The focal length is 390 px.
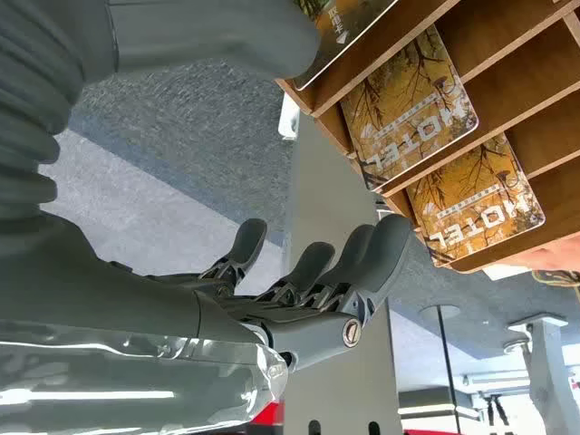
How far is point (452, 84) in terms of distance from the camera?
13.0 centimetres

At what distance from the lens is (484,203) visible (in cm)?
15.0

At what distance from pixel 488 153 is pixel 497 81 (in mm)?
28

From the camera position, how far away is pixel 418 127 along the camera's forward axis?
13.8 centimetres

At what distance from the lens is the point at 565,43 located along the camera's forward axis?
0.412 ft

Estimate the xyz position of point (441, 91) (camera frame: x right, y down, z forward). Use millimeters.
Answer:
(53, -44, 133)

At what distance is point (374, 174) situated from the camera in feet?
0.492

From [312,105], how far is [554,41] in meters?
0.088

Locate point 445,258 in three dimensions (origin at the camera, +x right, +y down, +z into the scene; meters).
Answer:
(0.065, 0.017, 0.159)

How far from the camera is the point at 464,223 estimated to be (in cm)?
15.5

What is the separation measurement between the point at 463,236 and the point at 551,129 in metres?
0.052

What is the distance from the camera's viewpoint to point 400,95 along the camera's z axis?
5.71 inches

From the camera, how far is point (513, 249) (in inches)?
6.11

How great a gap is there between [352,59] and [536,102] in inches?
2.60

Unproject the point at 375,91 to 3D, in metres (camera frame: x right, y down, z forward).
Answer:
(0.034, -0.050, 0.153)

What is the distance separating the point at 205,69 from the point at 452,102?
934 mm

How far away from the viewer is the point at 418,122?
0.138m
